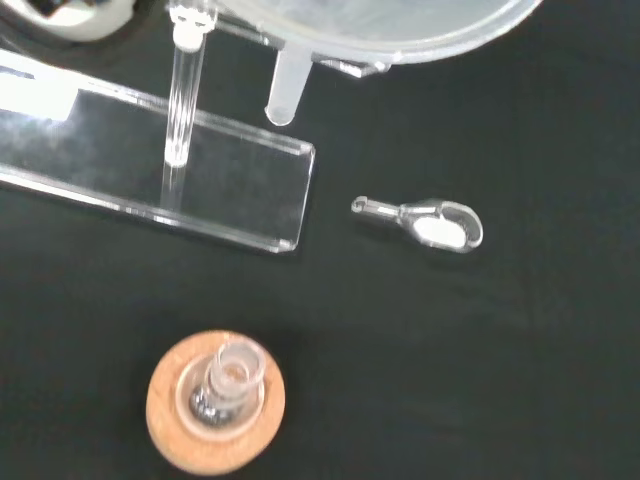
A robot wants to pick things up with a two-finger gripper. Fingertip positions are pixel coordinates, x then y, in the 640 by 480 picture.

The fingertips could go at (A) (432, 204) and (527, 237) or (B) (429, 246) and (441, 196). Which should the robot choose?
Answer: B

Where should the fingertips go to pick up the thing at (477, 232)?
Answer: [[437, 188], [445, 256]]

